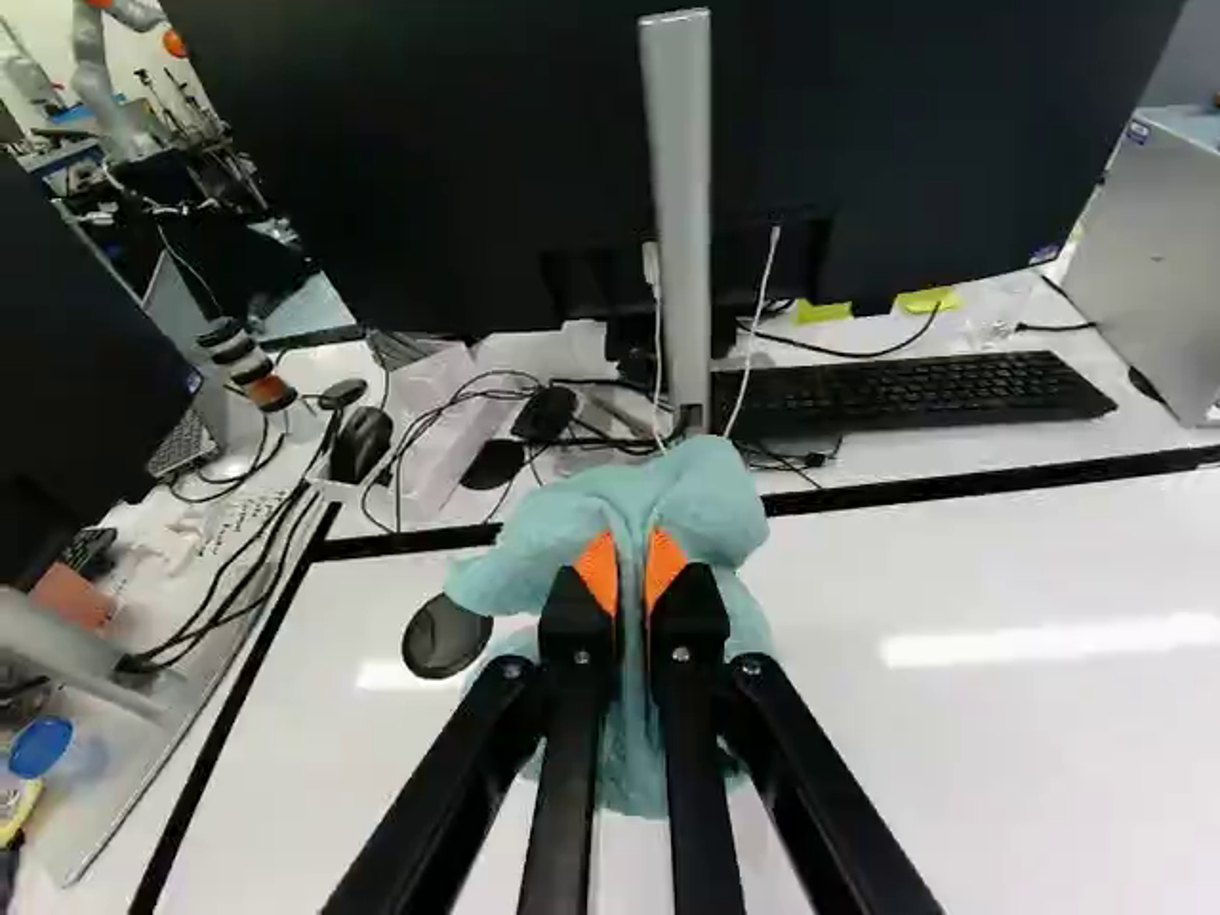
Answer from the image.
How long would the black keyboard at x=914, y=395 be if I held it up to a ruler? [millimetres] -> 389 millimetres
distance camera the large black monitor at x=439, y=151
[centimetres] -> 36.7 centimetres
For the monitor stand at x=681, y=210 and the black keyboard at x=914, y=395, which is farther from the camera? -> the black keyboard
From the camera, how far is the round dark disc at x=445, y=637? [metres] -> 0.424 metres
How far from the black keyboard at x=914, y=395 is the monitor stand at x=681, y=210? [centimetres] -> 36.8 centimetres
